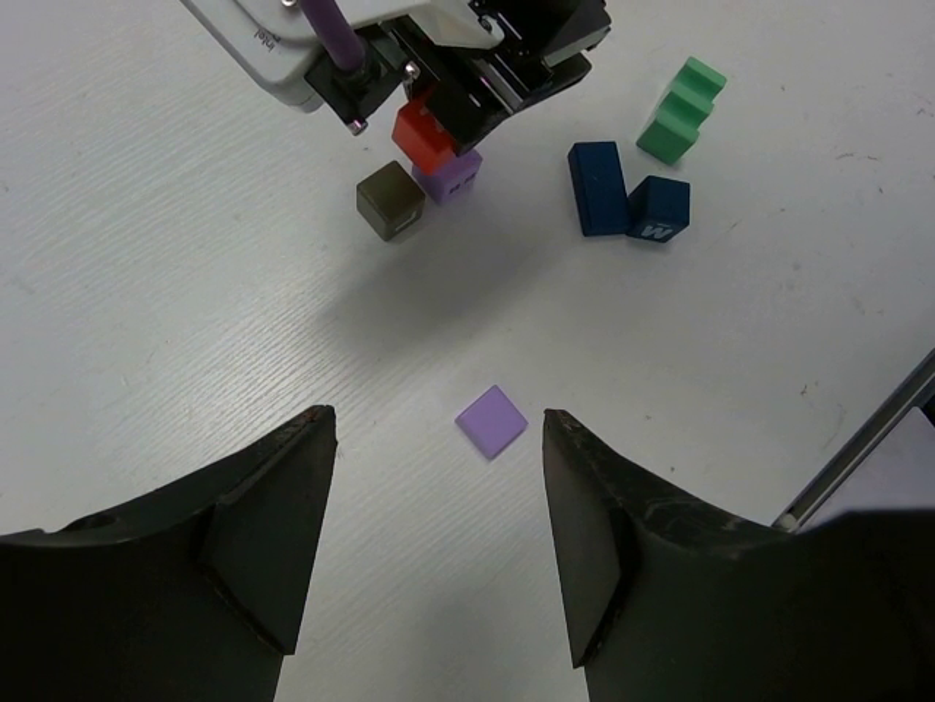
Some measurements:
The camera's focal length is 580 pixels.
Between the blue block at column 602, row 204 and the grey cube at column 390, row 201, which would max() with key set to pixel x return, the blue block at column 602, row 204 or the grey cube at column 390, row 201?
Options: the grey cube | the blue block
the blue block
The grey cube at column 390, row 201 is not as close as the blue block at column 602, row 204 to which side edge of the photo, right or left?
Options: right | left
right
